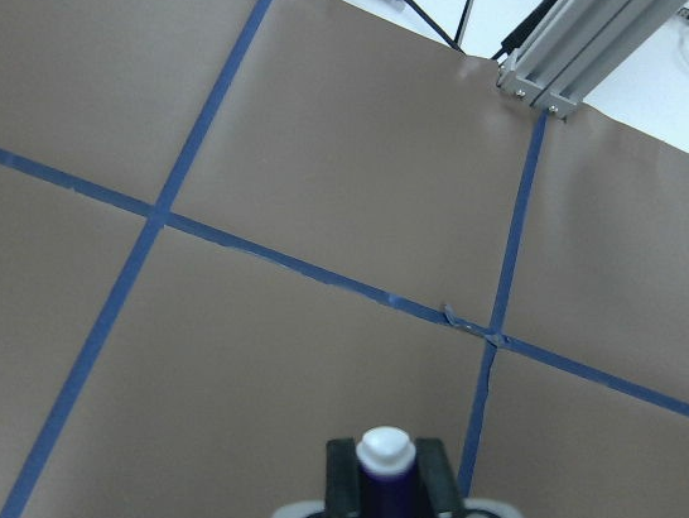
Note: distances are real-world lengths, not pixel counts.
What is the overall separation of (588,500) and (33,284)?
0.368 meters

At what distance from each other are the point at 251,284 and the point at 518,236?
20.0 centimetres

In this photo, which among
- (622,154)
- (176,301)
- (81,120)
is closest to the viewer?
(176,301)

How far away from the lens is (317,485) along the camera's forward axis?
1.112ft

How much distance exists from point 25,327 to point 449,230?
280 mm

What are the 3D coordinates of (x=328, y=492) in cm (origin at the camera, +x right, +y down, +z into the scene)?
(-0.3, 4.9, 12.2)

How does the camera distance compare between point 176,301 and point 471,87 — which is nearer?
point 176,301

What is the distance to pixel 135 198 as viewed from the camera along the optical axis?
37.7 centimetres

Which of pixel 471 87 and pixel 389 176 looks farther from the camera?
pixel 471 87

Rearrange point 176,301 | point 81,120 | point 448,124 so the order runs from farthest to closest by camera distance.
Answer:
point 448,124 → point 81,120 → point 176,301

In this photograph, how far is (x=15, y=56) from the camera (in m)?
0.394

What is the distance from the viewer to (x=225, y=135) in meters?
0.408

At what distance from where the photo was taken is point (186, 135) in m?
0.401

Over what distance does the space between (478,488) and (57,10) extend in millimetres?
431

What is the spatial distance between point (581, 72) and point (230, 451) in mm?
377

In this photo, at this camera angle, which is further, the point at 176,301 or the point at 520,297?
the point at 520,297

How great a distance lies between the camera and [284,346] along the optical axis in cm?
36.4

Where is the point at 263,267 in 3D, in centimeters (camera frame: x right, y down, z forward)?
(-5.3, 0.5, 38.0)

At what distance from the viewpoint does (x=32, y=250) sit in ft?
1.148

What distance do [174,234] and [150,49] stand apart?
5.69 inches

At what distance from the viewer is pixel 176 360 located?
346mm

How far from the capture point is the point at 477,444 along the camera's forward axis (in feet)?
1.215

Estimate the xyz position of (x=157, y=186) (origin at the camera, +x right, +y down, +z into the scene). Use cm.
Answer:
(-12.3, -4.8, 38.3)
